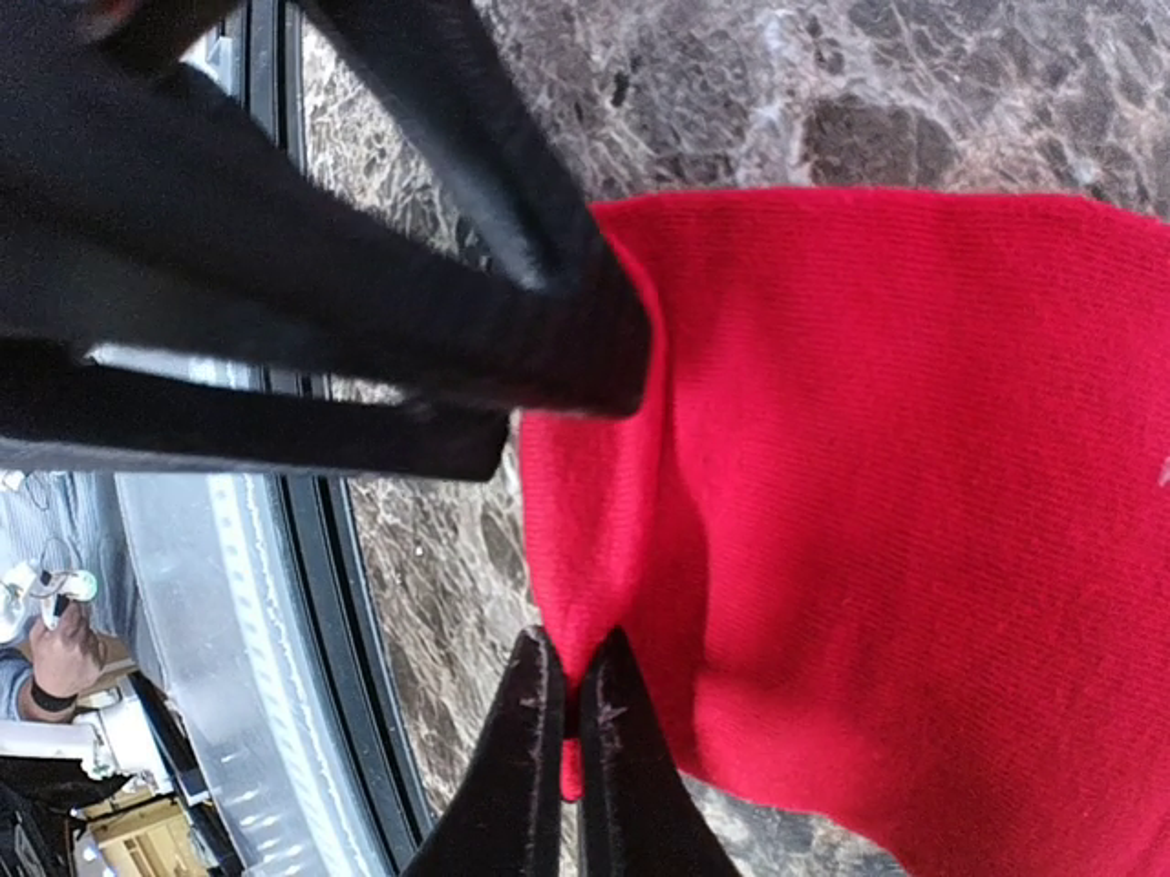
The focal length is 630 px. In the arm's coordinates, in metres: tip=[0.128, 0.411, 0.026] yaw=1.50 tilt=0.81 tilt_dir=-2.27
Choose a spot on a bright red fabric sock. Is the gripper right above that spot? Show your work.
Bright red fabric sock: at (871, 530)
Spot straight below the gripper: (622, 635)
Gap right in the image ≈ 0.033 m
Gap up in the image ≈ 0.023 m
Image right, in the arm's axes = (cos(yaw), sin(yaw)) = (cos(1.50), sin(1.50)) = (0.071, 0.997)
Image up, in the arm's axes = (-sin(yaw), cos(yaw)) = (-0.997, 0.071)
Move = gap right × image right + gap up × image up = 0.033 × (0.071, 0.997) + 0.023 × (-0.997, 0.071) = (-0.021, 0.035) m
New position = tip + move = (0.128, 0.411) + (-0.021, 0.035) = (0.107, 0.446) m
Distance to move = √((-0.021)² + 0.035²) = 0.041 m
Lined up (within 0.02 m)? 0.041 ≥ 0.02, so no
